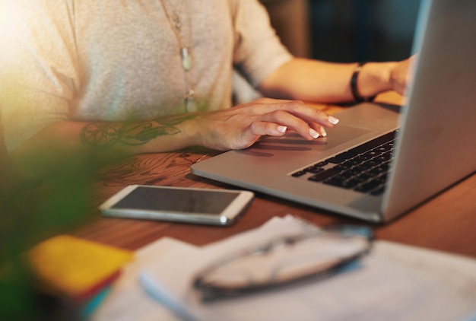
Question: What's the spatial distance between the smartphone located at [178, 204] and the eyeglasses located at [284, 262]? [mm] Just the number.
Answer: 161

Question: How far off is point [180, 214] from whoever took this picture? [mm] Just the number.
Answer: 740

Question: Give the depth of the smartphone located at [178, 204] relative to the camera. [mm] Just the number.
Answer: 759

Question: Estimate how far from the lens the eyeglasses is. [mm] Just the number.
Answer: 631

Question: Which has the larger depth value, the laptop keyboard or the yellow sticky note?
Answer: laptop keyboard

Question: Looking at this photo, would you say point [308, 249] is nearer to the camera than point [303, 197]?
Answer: Yes

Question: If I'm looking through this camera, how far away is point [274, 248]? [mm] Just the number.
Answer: 647

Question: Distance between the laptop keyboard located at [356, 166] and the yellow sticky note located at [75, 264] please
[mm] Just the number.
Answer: 306

